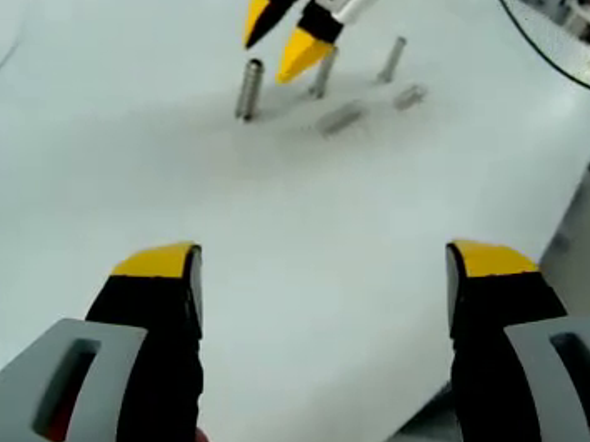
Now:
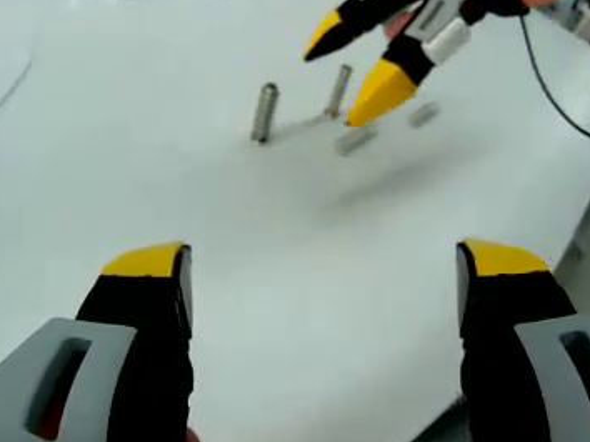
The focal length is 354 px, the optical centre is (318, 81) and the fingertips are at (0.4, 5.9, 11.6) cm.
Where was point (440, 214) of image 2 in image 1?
[428, 197]
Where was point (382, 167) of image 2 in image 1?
[367, 148]
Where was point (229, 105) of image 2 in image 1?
[211, 84]
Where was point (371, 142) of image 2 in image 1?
[356, 122]
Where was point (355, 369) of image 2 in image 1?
[346, 355]
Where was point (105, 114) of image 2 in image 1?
[90, 93]
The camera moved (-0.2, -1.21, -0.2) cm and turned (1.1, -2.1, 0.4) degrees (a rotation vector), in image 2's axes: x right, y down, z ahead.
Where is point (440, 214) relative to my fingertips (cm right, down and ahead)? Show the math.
Match in image 1: (428, 197)
Lens distortion: too large to triangulate
Estimated depth ≈ 28.4 cm
Right of the camera ≈ 10.8 cm
Down from the camera ≈ 11.7 cm
From the fingertips = (right, down, depth) − fingertips = (10.8, 11.7, 28.4) − (0.4, 5.9, 11.6) = (10.4, 5.8, 16.8) cm
If I closed now, would that point be between the fingertips? no
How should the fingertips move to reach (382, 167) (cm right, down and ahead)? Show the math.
Match in image 1: (367, 148)
Lens distortion: too large to triangulate
Estimated depth ≈ 31.8 cm
Right of the camera ≈ 5.9 cm
Down from the camera ≈ 8.0 cm
From the fingertips = (right, down, depth) − fingertips = (5.9, 8.0, 31.8) − (0.4, 5.9, 11.6) = (5.5, 2.1, 20.2) cm
If I closed now, would that point be between the fingertips? no
